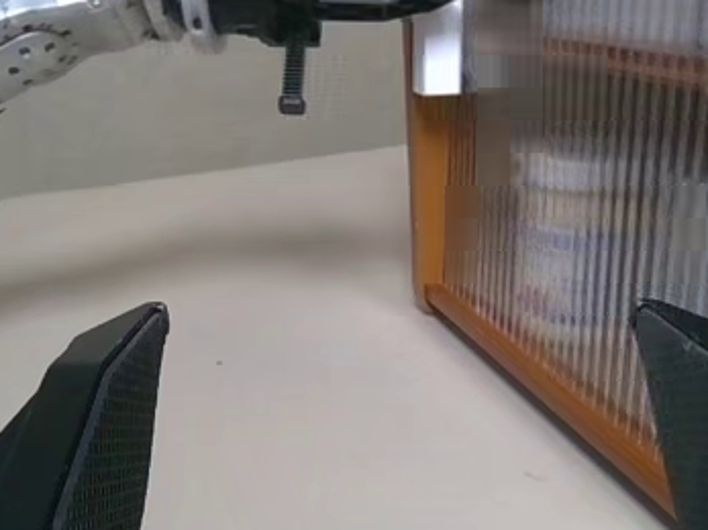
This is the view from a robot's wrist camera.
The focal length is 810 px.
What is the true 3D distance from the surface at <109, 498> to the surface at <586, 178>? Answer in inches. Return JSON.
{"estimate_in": 9.9}
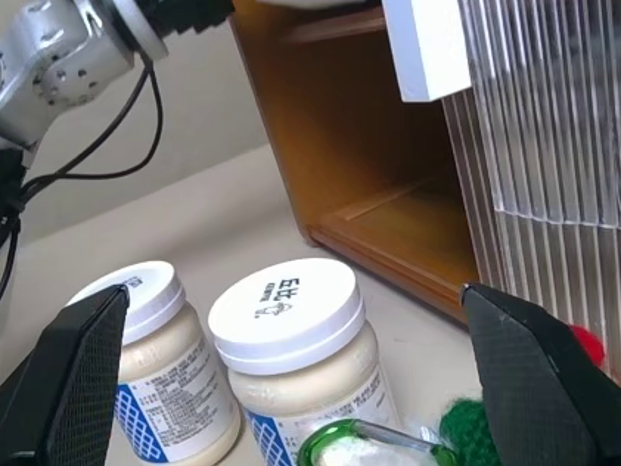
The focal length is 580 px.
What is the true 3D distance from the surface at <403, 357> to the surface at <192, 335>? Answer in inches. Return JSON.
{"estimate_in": 4.5}
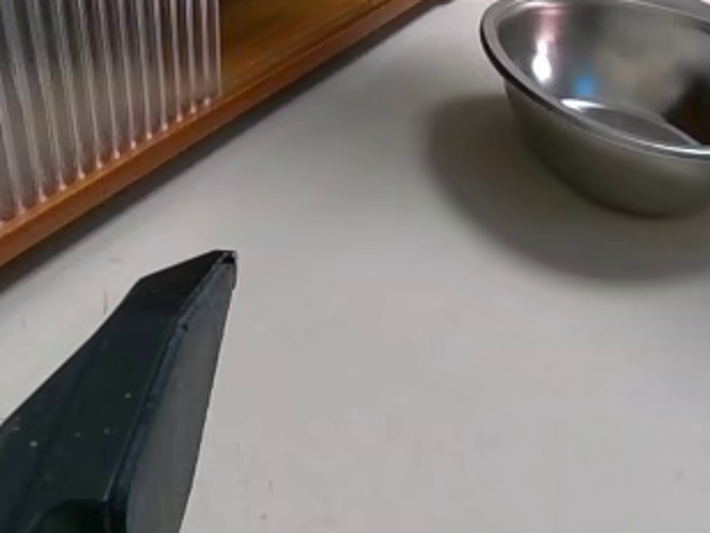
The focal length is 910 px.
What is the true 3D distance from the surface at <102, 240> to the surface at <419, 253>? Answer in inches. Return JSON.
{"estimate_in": 4.1}
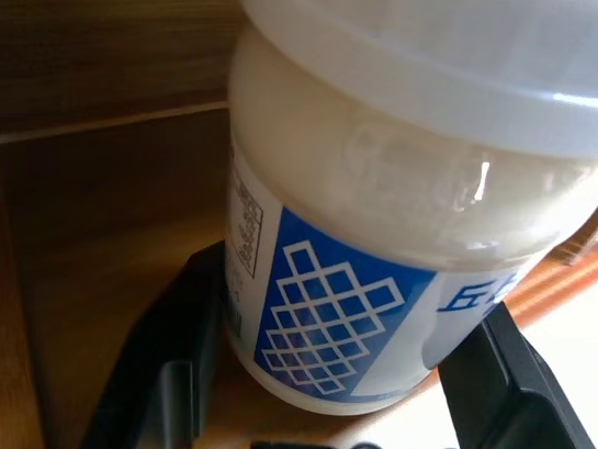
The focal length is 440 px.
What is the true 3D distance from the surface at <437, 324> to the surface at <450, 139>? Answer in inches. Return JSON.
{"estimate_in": 1.1}
